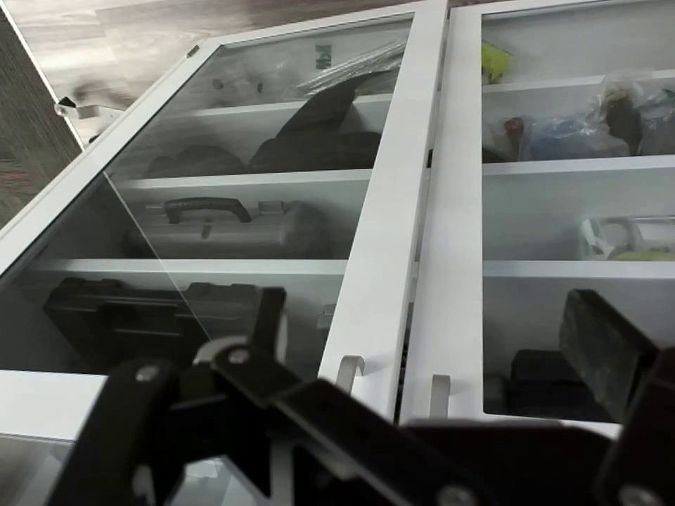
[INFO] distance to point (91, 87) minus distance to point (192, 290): 92.0 centimeters
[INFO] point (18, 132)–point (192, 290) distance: 153.4 centimeters
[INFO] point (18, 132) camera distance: 179.7 centimeters
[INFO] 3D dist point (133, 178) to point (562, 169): 69.1 centimeters
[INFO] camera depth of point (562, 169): 69.7 centimeters
